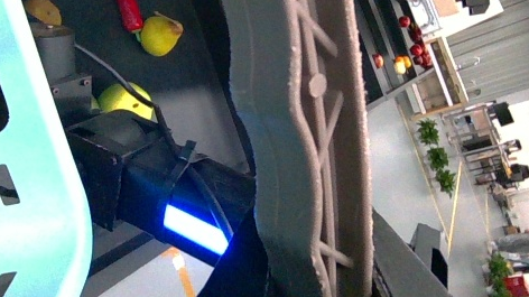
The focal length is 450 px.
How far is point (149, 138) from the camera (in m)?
0.315
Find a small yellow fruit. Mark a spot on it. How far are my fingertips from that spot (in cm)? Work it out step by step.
Where the fingertips would meet: at (303, 191), depth ≈ 10.2 cm
Small yellow fruit: at (160, 33), depth ≈ 78.5 cm
Ahead = object depth - fingertip depth = 78.5 - 10.2 = 68.3 cm
Right of the fingertips ≈ -19.0 cm
Down from the fingertips ≈ -13.3 cm
Distance = √(ahead² + right² + down²) = √(68.3² + (-19.0)² + (-13.3)²) = 72.1 cm
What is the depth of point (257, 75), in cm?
6.5
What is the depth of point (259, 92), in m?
0.064
